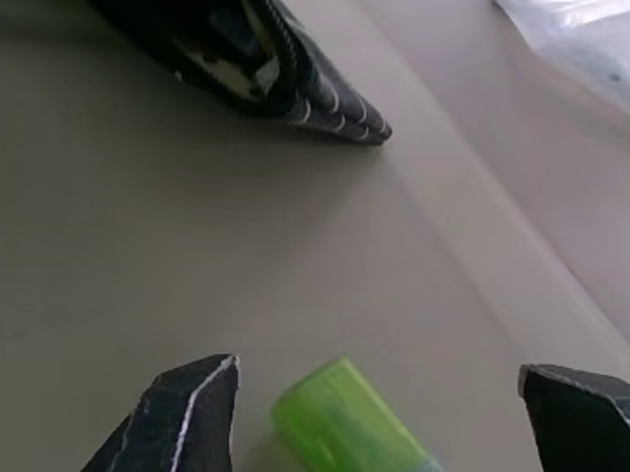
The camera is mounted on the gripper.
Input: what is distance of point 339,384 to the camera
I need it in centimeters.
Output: The camera is 16.5 centimeters from point 339,384.
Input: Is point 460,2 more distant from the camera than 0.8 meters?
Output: No.
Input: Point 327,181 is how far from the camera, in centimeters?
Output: Looks like 24.6 centimeters.
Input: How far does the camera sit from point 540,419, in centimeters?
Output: Approximately 9.3 centimeters.
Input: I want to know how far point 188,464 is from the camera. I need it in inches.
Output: The camera is 2.7 inches from point 188,464.
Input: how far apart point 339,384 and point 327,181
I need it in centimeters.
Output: Approximately 9.8 centimeters.
